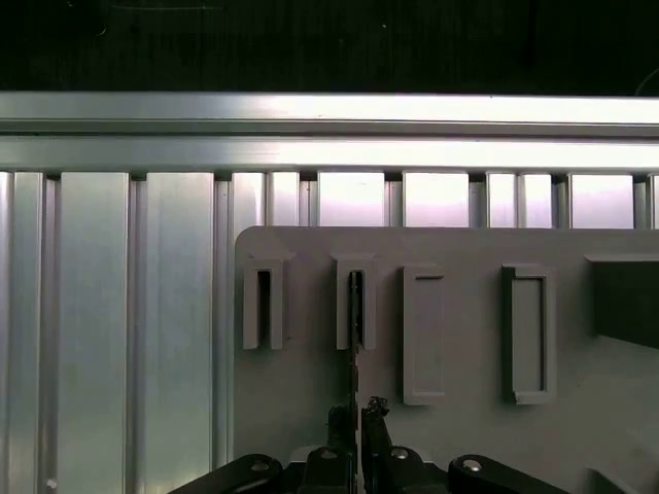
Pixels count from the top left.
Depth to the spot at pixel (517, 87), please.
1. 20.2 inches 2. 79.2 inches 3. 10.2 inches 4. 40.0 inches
4.
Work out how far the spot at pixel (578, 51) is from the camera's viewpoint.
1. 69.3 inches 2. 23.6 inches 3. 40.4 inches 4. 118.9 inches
3.
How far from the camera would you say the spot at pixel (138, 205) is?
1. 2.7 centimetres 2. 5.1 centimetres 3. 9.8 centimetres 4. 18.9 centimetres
4.
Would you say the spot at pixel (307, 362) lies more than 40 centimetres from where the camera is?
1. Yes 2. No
2.
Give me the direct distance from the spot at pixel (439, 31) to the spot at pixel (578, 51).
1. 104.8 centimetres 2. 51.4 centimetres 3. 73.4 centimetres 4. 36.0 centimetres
4.
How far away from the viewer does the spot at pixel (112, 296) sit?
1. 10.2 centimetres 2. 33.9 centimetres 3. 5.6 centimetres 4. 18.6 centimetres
4.
